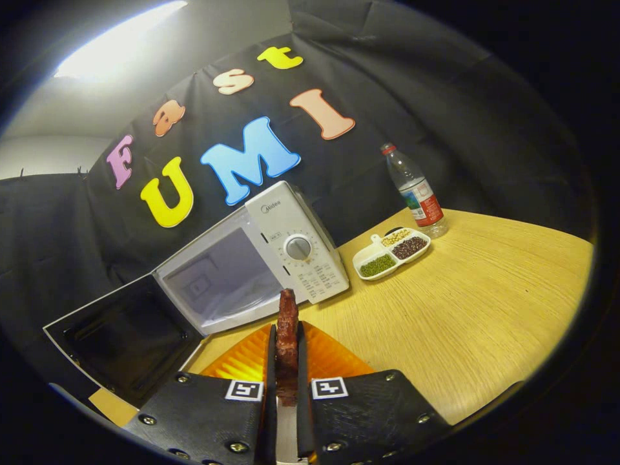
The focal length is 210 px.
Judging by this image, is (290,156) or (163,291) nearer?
(163,291)

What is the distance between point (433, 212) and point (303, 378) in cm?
39.4

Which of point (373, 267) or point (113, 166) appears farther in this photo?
point (113, 166)

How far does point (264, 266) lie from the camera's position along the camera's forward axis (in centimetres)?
36.6

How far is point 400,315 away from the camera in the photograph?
0.240 metres

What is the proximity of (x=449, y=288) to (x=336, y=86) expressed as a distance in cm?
94.8

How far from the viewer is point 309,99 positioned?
2.436ft

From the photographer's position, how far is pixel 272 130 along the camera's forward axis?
762mm

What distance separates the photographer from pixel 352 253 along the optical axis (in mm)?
537

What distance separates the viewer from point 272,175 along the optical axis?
2.551 feet

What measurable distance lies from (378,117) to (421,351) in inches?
34.36

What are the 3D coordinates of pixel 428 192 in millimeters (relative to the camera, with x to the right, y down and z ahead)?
(230, -89, 357)

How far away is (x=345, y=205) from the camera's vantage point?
767 millimetres

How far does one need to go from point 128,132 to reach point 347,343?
1.565 meters

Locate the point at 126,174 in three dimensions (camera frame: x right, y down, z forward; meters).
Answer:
(-1.009, -0.399, 0.807)

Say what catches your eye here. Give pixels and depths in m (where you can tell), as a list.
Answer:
- wood-grain table [481, 309]
- ribbed orange plate [329, 358]: 0.090 m
- white microwave [255, 258]: 0.362 m
- plastic bottle [416, 190]: 0.355 m

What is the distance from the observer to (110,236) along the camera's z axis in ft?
2.618
